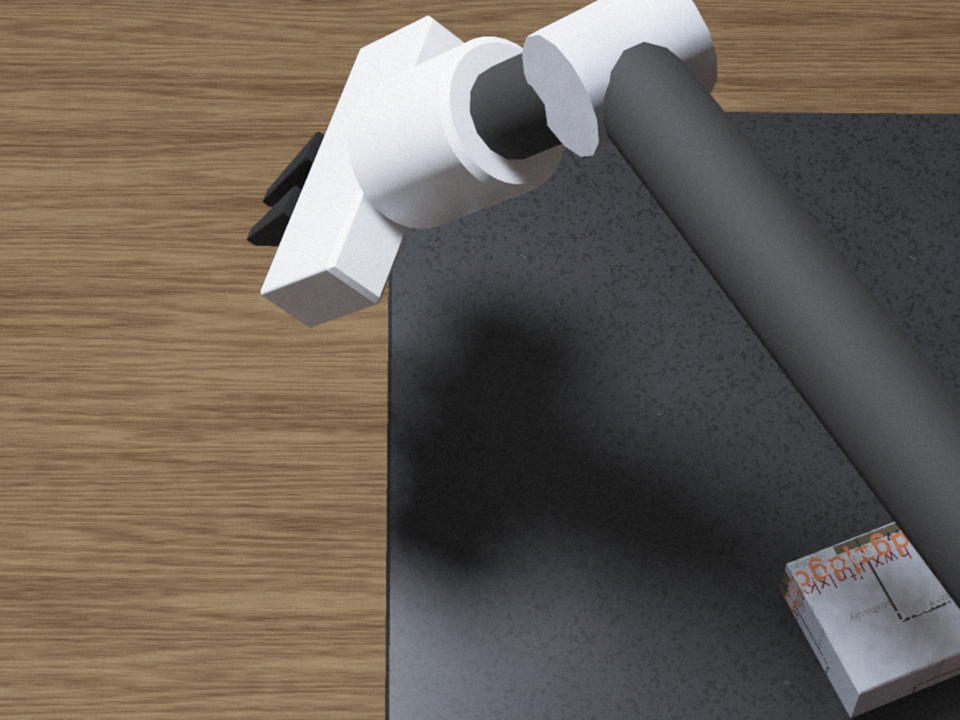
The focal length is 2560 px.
distance from camera to the point at (x=915, y=647) (meters)?
Approx. 1.158 meters
Tell me the distance between the camera and the point at (x=799, y=561). Report lengths in meters.
Approx. 1.180 meters
What is the distance between the camera and the box at (x=874, y=618) (meters)?
Approx. 1.165 meters
